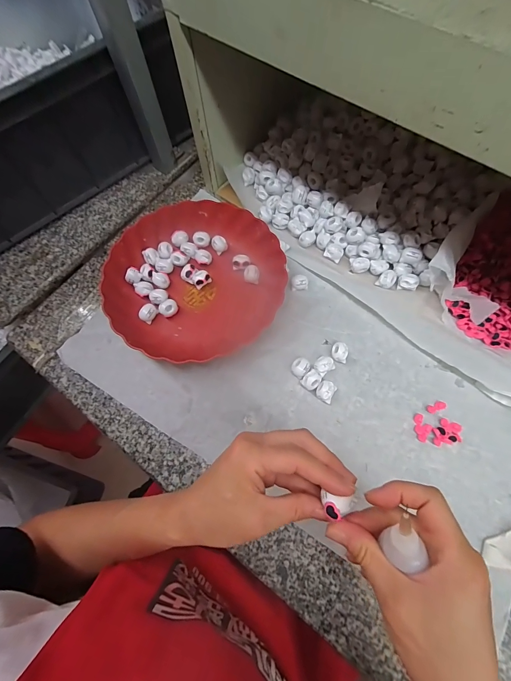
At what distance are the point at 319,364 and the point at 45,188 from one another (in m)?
0.486

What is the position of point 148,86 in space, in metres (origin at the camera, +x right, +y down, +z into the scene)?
(-0.147, -0.349, 0.423)

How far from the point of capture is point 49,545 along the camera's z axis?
26.6cm

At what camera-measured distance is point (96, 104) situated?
433 millimetres

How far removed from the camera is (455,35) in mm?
187

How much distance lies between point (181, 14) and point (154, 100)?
0.161 m

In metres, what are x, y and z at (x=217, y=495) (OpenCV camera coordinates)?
(-0.026, 0.108, 0.215)

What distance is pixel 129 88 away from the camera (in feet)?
1.368

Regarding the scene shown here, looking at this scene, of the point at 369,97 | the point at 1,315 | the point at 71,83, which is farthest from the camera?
the point at 1,315

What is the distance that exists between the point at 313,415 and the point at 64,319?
14.94 inches

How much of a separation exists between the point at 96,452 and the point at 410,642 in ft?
3.732

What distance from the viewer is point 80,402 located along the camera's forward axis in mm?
407

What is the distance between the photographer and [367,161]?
0.470 metres

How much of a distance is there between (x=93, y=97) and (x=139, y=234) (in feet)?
0.615

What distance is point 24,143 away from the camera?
0.395 meters

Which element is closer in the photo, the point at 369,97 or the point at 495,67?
the point at 495,67

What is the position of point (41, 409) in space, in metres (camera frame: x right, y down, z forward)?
(-0.621, 0.199, 0.894)

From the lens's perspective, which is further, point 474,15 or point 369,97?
point 369,97

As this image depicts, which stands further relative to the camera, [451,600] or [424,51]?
[424,51]

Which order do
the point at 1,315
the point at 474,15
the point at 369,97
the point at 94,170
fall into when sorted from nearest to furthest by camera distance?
the point at 474,15 → the point at 369,97 → the point at 1,315 → the point at 94,170

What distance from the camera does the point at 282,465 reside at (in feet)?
0.697

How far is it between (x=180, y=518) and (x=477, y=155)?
34.0 cm

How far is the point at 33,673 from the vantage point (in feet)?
0.486
